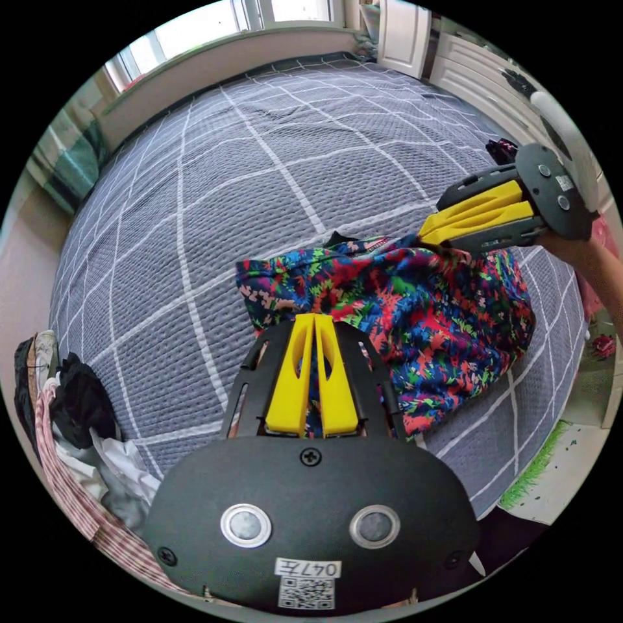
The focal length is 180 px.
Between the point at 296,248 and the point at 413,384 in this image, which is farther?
the point at 296,248

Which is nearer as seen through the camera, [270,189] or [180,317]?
[180,317]

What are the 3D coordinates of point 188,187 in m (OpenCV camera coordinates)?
(-0.214, -0.219, 0.219)

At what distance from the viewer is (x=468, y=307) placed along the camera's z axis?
17.0cm

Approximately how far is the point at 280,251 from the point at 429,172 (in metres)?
0.292

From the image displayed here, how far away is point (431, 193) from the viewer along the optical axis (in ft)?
0.674

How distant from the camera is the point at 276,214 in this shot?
7.97 inches

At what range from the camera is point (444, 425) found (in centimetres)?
15.4

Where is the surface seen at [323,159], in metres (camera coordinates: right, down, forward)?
(0.015, -0.245, 0.225)

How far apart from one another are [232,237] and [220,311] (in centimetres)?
9.0

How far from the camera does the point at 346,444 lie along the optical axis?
4.9 centimetres

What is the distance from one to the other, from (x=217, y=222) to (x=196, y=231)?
3.4cm

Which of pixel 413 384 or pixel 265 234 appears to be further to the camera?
pixel 265 234

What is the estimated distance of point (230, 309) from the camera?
0.595ft

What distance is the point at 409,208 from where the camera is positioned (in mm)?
202

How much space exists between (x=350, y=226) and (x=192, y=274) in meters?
0.199

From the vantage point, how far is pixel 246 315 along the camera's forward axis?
0.591 ft

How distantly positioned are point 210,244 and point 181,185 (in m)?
0.183

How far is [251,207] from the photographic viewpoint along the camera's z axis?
204 millimetres

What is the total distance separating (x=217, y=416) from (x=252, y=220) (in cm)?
22.9

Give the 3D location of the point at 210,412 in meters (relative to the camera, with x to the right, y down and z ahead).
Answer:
(-0.111, 0.104, 0.161)
